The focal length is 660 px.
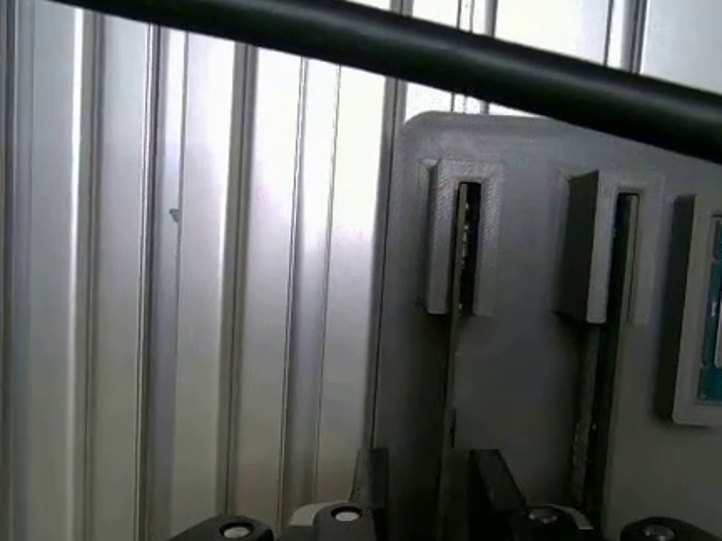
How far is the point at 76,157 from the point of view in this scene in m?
0.177

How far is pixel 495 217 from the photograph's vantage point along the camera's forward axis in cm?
14.8

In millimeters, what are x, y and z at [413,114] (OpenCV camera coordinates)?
(14, -41, 175)

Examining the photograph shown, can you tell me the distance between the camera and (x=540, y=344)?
0.171m

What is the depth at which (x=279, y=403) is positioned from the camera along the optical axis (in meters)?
0.179

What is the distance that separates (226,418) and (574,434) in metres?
0.094

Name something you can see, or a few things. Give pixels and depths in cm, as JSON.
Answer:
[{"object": "matte grey holder", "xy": [515, 386], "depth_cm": 17.1}, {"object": "ram", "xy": [467, 262], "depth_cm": 15.0}]

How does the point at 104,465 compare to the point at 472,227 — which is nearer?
the point at 472,227

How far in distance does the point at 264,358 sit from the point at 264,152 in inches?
2.16

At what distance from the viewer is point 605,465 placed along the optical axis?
0.509 ft

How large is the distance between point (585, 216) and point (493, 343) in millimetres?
40

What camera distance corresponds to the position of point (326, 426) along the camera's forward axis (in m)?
0.178

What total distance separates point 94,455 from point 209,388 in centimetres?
3.8

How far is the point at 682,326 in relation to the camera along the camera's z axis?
16.1 cm

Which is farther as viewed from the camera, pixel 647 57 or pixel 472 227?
pixel 647 57

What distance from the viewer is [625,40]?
17.6 centimetres

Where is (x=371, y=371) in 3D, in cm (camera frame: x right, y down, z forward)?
(0.3, 2.7, 17.7)

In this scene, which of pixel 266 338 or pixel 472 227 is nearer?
pixel 472 227
